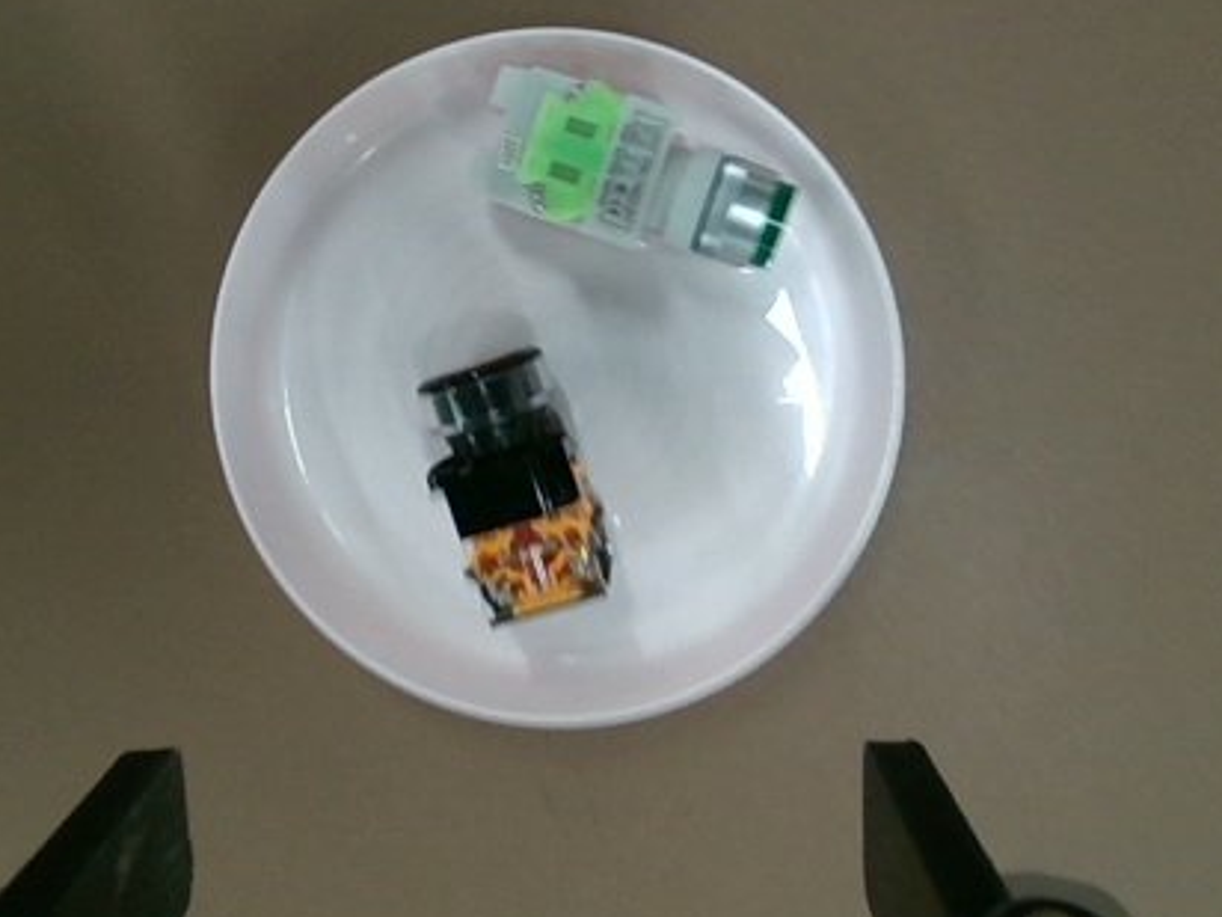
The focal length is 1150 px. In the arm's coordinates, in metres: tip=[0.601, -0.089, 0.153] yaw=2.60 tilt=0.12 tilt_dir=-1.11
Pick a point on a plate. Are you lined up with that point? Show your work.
Plate: pixel (734, 399)
Spot straight below the gripper: (610, 543)
Gap right in the picture ≈ 0.033 m
Gap up in the picture ≈ 0.038 m
Picture right, in the arm's axes = (cos(yaw), sin(yaw)) = (cos(2.60), sin(2.60)) = (-0.857, 0.516)
Picture up, in the arm's axes = (-sin(yaw), cos(yaw)) = (-0.516, -0.857)
Move = gap right * picture right + gap up * picture up = 0.033 * (-0.857, 0.516) + 0.038 * (-0.516, -0.857) = (-0.048, -0.016) m
Target = tip + move = (0.601, -0.089) + (-0.048, -0.016) = (0.553, -0.105) m
Distance to move = sqrt((-0.048)^2 + (-0.016)^2) = 0.051 m
Lined up (within 0.02 m)? 0.051 >= 0.02, so no
